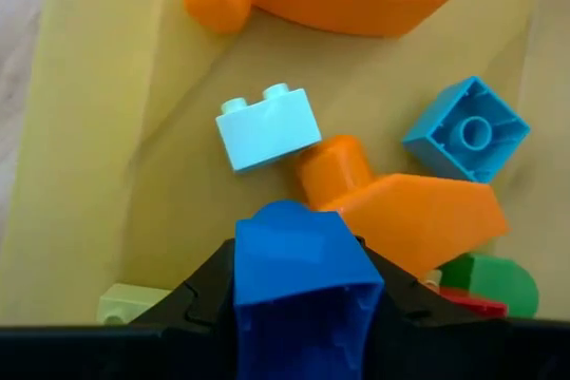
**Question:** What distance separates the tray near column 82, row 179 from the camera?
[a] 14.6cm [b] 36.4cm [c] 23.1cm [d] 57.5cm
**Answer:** a

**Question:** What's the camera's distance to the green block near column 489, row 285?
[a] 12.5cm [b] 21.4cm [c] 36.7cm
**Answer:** a

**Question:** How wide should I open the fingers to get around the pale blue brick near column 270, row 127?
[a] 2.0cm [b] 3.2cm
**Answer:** a

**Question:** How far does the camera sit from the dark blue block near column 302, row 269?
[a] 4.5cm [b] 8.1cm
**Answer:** b

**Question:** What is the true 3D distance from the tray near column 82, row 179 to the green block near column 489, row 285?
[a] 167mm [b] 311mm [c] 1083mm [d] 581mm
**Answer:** a

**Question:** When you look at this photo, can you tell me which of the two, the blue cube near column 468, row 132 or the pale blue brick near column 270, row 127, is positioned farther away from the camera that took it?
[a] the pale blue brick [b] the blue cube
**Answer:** b

